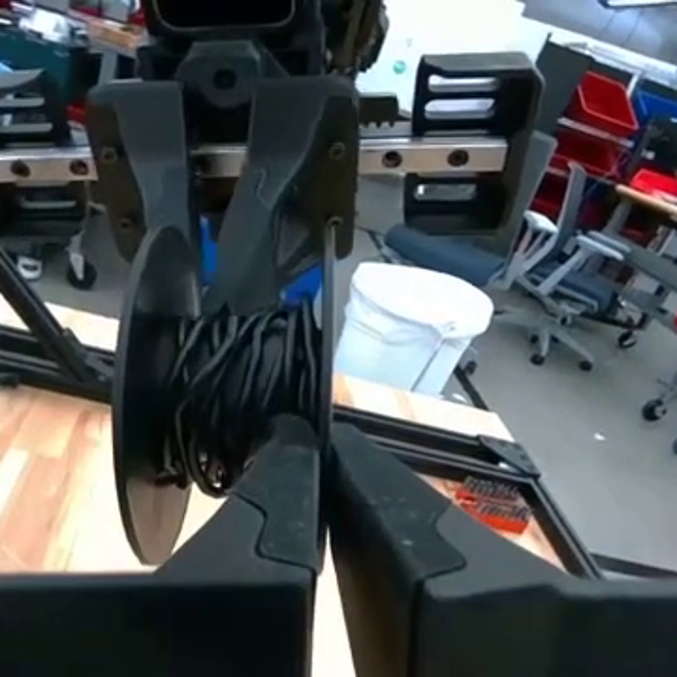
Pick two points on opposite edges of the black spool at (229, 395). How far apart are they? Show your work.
True size ≈ 3.7 cm
Edge pixels: (113, 395), (328, 395)
Size in pixels = 328 − 113 = 215 px
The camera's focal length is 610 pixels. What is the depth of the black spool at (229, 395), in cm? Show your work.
Depth = focal length × true size / size in pixels = 610 × 3.7 / 215 = 10.5 cm
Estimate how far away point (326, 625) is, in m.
0.451
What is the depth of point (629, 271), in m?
3.758
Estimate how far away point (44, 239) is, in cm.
22.5
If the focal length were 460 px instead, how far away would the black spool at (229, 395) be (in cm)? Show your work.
Depth = focal length × true size / size in pixels = 460 × 3.7 / 215 = 7.9 cm
